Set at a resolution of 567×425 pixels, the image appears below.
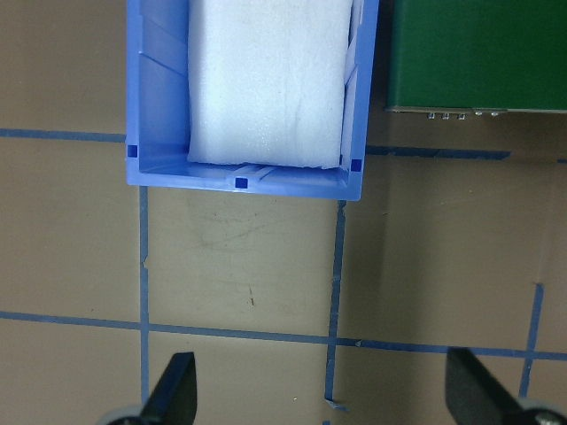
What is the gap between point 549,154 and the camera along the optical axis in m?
0.459

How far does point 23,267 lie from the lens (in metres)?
0.524

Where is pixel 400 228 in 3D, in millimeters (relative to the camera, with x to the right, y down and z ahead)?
(135, 17, 484)

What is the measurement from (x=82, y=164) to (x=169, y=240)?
138 mm

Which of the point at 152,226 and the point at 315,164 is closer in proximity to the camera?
the point at 315,164

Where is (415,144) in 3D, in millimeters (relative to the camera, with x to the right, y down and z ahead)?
(148, -79, 467)

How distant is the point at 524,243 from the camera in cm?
47.8

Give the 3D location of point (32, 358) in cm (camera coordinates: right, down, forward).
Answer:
(-33.7, 19.2, 54.5)

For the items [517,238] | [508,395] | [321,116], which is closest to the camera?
[508,395]

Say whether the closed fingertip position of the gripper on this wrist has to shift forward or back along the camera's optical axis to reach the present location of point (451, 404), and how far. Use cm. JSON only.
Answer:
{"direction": "back", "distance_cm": 1.9}

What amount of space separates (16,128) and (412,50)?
0.460 metres

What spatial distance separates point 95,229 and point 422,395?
45.8cm

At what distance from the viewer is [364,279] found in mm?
497

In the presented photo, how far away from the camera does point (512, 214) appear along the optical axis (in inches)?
18.63

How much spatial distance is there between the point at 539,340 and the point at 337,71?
0.400 meters

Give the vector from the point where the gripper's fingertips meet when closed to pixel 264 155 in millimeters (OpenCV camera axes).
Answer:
(-36, -121, 286)

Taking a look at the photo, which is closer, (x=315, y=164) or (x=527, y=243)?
(x=315, y=164)

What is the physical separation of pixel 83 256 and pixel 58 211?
0.208 feet

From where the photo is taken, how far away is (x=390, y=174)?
474 mm

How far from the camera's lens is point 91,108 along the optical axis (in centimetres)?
48.4

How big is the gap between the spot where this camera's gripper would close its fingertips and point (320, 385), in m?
0.399

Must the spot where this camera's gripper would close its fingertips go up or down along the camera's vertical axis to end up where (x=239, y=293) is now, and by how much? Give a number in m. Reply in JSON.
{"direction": "down", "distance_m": 0.041}

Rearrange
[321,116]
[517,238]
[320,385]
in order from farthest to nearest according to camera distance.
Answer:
[320,385] → [517,238] → [321,116]

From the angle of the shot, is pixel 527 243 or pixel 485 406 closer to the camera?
pixel 485 406

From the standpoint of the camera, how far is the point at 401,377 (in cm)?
51.5

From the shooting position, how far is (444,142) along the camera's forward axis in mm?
464

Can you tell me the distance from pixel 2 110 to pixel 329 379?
1.704 feet
